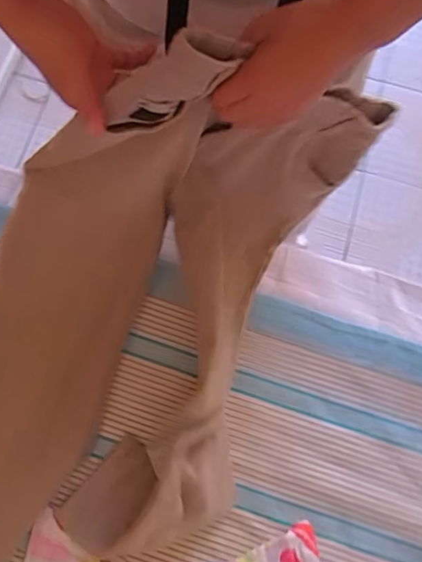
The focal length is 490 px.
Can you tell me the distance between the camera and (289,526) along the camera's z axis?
0.686 metres

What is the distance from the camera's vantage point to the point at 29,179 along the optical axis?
51.7 centimetres

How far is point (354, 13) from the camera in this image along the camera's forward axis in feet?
1.324

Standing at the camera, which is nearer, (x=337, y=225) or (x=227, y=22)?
(x=227, y=22)

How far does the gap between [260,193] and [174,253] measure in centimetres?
14.3

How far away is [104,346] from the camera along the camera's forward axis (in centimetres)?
67.3

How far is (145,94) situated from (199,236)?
29.5cm

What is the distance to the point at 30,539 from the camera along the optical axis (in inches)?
24.52

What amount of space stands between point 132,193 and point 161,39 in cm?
17.5

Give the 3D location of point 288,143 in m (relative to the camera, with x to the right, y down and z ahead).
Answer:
(0.089, -0.166, 0.613)

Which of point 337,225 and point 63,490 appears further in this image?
point 337,225

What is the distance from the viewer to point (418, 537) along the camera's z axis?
702mm

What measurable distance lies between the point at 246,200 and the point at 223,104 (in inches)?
8.79

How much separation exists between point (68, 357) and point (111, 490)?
0.207 meters

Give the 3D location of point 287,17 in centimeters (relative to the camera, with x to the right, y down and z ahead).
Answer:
(5.8, -21.1, 40.9)

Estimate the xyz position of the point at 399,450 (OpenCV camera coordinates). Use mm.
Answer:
(264, 244, 737)

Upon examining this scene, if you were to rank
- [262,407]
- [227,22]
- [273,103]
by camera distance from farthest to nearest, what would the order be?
[262,407]
[227,22]
[273,103]

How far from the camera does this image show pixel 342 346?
75.6 centimetres

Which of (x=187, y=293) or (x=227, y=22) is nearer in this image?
(x=227, y=22)

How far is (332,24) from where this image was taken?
0.405 metres

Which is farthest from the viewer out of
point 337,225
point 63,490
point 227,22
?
point 337,225

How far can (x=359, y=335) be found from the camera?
0.765m

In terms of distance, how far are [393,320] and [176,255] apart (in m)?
0.346
